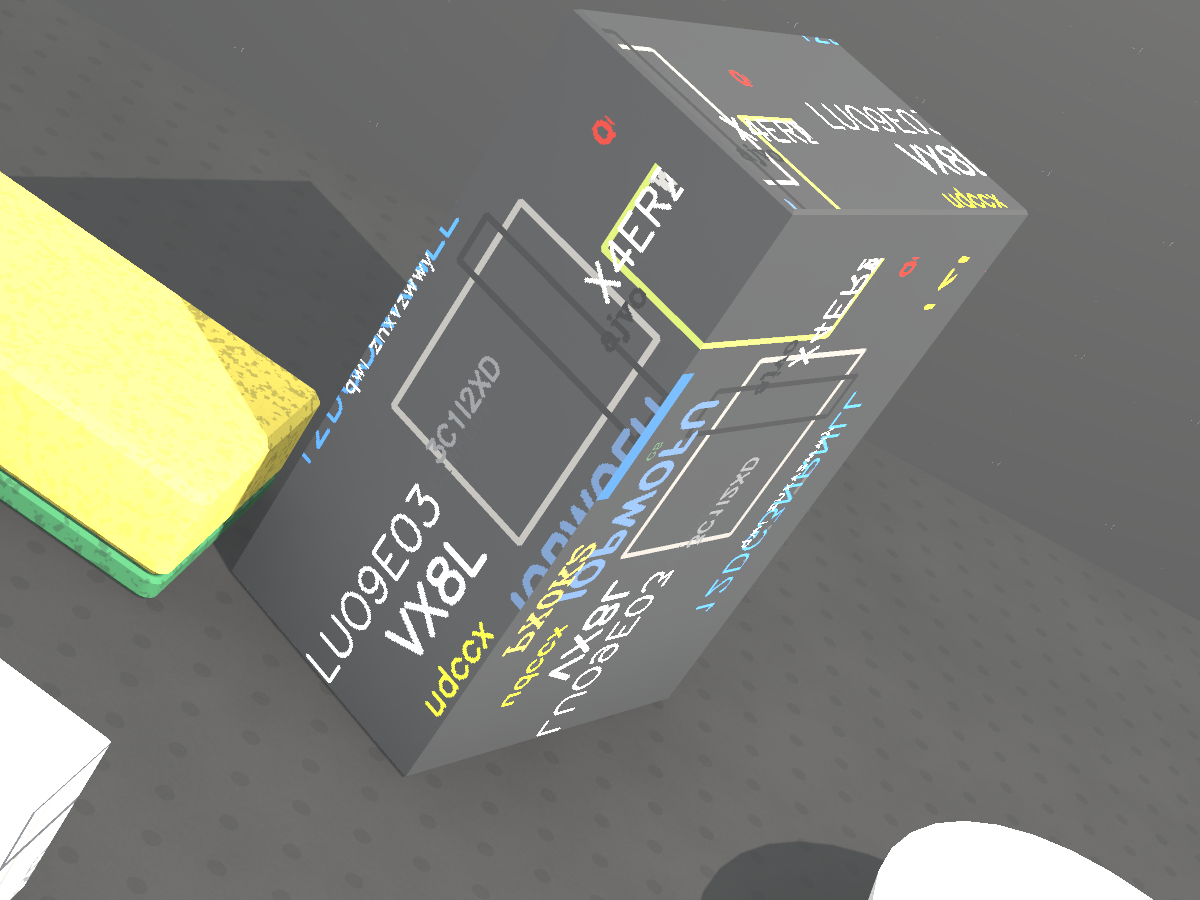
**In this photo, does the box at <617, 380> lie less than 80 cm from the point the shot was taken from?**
yep

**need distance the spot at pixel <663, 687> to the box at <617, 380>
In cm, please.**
13.3 cm

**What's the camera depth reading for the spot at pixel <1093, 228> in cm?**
92.9 cm

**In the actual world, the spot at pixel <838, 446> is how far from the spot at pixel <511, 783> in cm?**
10.5 cm

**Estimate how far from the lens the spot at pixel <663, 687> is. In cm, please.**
57.0 cm

